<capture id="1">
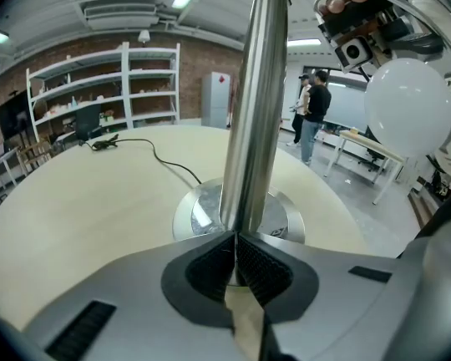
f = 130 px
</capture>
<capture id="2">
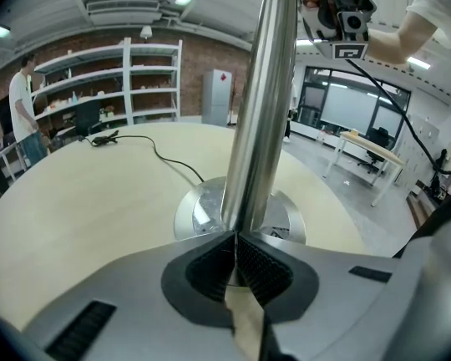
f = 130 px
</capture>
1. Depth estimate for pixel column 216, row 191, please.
About 0.155 m.
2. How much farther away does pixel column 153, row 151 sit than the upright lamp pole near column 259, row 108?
About 0.229 m.
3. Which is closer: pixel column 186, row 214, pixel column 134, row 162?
Pixel column 186, row 214.
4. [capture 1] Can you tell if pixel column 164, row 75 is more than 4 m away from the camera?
Nope.
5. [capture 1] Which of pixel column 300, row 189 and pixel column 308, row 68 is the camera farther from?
Pixel column 308, row 68.
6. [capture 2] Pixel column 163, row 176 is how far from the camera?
About 0.219 m.
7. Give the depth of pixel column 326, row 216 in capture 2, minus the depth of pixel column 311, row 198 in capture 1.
-0.031 m.
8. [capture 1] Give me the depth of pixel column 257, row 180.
About 0.095 m.
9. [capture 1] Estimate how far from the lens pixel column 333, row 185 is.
About 1.483 m.
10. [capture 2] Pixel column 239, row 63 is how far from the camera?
About 2.822 m.
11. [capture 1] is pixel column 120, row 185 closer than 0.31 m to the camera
Yep.
